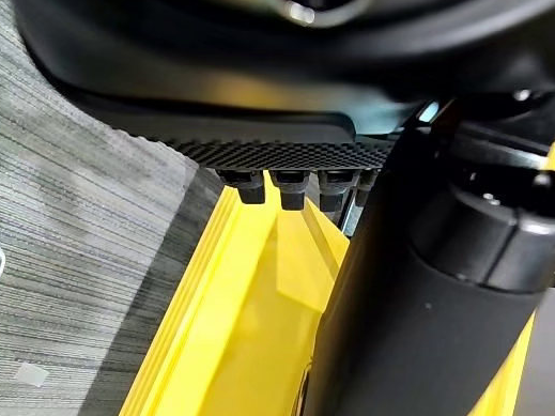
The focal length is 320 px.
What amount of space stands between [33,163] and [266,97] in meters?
0.590

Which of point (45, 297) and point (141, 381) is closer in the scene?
point (141, 381)

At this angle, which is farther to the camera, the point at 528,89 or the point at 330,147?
the point at 330,147

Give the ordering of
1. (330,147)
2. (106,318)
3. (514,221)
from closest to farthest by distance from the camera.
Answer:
1. (514,221)
2. (330,147)
3. (106,318)

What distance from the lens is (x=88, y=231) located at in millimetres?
583

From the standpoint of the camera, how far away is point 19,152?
20.23 inches

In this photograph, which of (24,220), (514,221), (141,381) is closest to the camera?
(514,221)

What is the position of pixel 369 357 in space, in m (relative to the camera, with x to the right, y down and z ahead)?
(0.018, 0.029, 0.058)

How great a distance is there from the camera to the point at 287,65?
50 millimetres

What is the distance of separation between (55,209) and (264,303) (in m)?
0.360

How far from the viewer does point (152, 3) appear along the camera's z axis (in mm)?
46

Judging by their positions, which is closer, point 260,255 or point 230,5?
point 230,5

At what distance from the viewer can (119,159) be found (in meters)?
0.608

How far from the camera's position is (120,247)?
0.621 meters

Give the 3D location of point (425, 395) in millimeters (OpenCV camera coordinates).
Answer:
(29, 37, 57)

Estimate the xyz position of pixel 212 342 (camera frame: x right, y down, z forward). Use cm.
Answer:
(-9.4, 19.9, 47.6)

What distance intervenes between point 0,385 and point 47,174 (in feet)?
1.068

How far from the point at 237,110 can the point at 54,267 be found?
2.012 ft

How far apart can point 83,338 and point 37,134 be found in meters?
0.341

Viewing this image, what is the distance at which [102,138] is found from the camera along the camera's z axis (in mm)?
587

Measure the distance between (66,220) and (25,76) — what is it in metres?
0.213

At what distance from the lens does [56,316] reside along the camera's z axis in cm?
55.8

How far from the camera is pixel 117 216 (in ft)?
2.014
